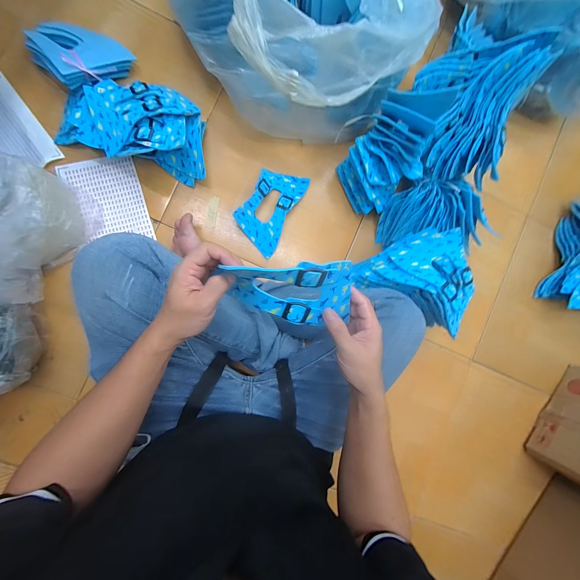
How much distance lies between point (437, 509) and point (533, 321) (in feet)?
1.764

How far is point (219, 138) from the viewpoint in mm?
552

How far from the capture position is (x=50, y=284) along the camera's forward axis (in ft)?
1.626

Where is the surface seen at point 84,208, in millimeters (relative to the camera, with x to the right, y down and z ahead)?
(-415, -164, 512)

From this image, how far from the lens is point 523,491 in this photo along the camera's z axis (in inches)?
25.48

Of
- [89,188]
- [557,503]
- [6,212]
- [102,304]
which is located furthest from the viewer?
[557,503]

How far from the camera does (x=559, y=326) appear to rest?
68.6 centimetres

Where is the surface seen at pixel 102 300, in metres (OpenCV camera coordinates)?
(-0.237, 0.014, 0.320)

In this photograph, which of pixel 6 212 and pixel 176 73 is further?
pixel 176 73

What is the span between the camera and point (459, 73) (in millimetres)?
468

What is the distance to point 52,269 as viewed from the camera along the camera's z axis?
0.494m

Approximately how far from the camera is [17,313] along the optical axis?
0.437 meters

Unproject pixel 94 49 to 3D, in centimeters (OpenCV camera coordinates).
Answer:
(-37.2, -45.6, 48.0)

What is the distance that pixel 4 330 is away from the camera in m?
0.423

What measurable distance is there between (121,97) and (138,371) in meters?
0.517

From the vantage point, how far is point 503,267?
2.110ft

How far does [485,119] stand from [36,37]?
814 mm

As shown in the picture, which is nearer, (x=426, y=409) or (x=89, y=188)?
(x=89, y=188)

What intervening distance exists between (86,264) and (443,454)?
84.4cm

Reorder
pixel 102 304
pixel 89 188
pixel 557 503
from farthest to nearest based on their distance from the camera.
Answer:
pixel 557 503
pixel 89 188
pixel 102 304

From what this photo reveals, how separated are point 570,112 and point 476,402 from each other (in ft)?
2.494

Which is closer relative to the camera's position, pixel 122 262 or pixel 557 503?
pixel 122 262

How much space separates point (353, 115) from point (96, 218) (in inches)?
22.61
